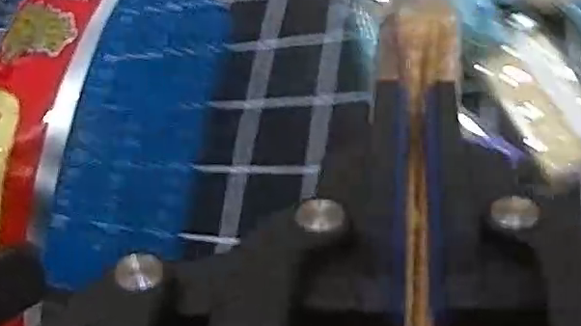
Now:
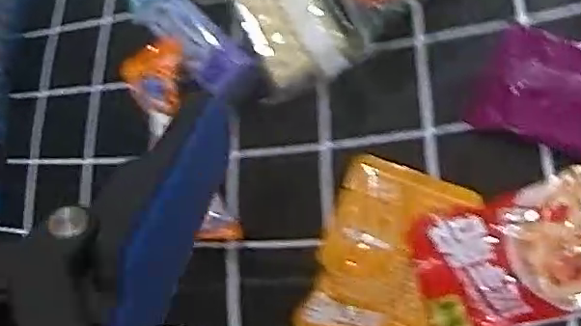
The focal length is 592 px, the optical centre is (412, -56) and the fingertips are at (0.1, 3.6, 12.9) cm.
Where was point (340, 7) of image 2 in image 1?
out of view
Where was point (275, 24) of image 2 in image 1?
[543, 116]
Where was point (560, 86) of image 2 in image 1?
out of view
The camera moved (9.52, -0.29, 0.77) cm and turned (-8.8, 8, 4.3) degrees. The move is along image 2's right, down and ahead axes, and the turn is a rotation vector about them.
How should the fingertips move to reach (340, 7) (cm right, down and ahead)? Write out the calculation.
Match in image 1: out of view, so can't triangulate
Estimated depth ≈ 28.8 cm
Right of the camera = (x - centre x) * depth / focal length = (340 - 412) * 28.8 / 592 = -3.5 cm
Down from the camera = (y - centre y) * depth / focal length = (7 - (-56)) * 28.8 / 592 = 3.1 cm
Offset = (right, down, depth) - fingertips = (-3.5, 3.1, 28.8) - (0.1, 3.6, 12.9) = (-3.6, -0.5, 15.9) cm
If I closed now, would that point be between the fingertips? no
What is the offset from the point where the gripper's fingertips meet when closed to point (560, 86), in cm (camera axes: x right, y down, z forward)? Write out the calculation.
Match in image 1: out of view, so can't triangulate
Estimated depth ≈ 24.1 cm
Right of the camera ≈ 6.3 cm
Down from the camera ≈ 6.0 cm
Offset = (right, down, depth) - fingertips = (6.3, 6.0, 24.1) - (0.1, 3.6, 12.9) = (6.2, 2.4, 11.2) cm
If I closed now, would that point be between the fingertips? no
